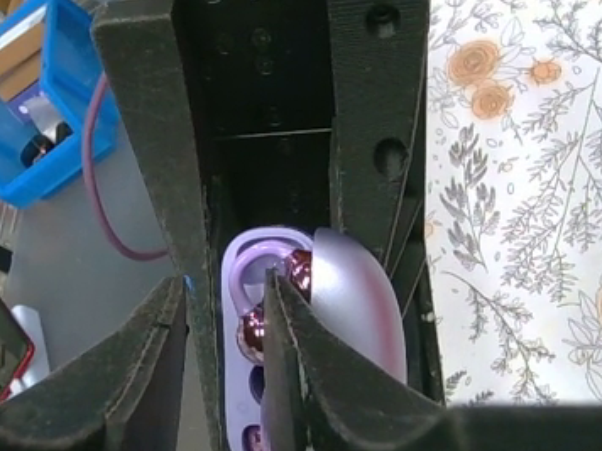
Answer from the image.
| distance camera to the surface at column 239, row 331 | 166 mm |
| the glossy purple earbud near column 252, row 335 depth (from camera) | 164 mm |
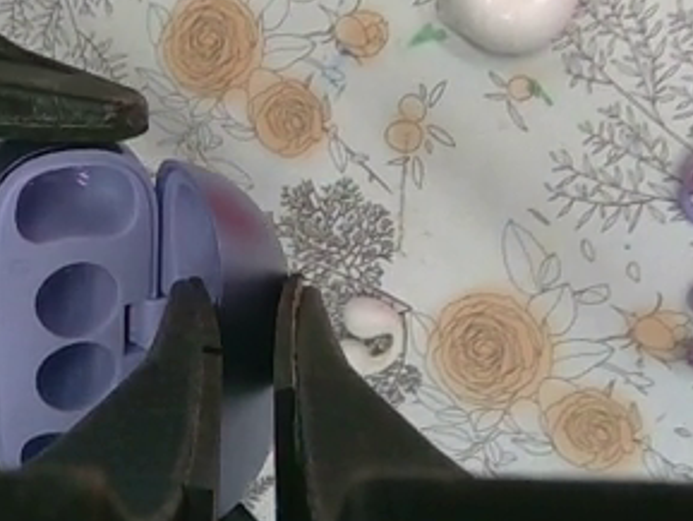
| distance camera to the surface at column 267, row 135 | 339 mm |
| the surface at column 284, row 200 depth (from camera) | 340 mm |
